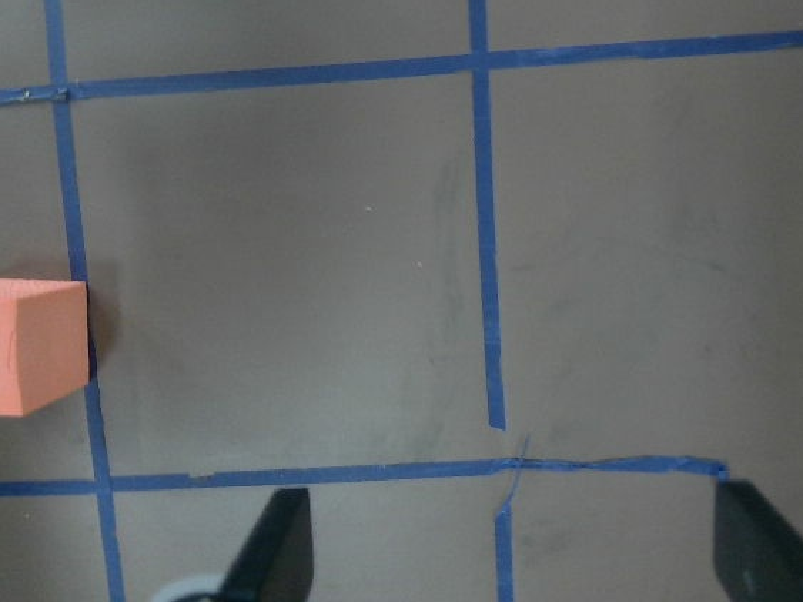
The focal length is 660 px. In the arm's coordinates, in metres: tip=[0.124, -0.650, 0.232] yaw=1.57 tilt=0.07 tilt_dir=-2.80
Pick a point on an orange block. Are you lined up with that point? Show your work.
Orange block: at (43, 313)
Spot straight below the gripper: (493, 345)
Offset right in the picture ≈ -0.243 m
Offset up in the picture ≈ 0.028 m
Picture right, in the arm's axes = (cos(yaw), sin(yaw)) = (cos(1.57), sin(1.57)) = (0.001, 1.000)
Picture up, in the arm's axes = (-sin(yaw), cos(yaw)) = (-1.000, 0.001)
Move = offset right * picture right + offset up * picture up = -0.243 * (0.001, 1.000) + 0.028 * (-1.000, 0.001) = (-0.028, -0.243) m
Target = tip + move = (0.124, -0.650) + (-0.028, -0.243) = (0.096, -0.893) m
Distance to move = sqrt((-0.028)^2 + (-0.243)^2) = 0.245 m
Lined up (within 0.02 m)? 0.245 >= 0.02, so no
